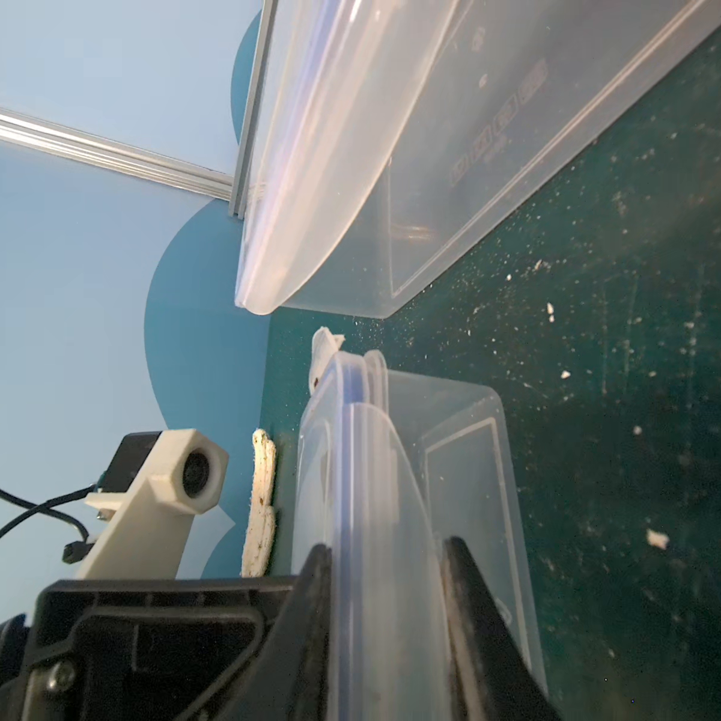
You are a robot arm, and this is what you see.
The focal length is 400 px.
move needed by the fingertips to reach the lid seen at (354, 51), gripper frame
I need it in centimetres. Number only. Positive means right and up and forward.
-0.5, 10.1, 4.0
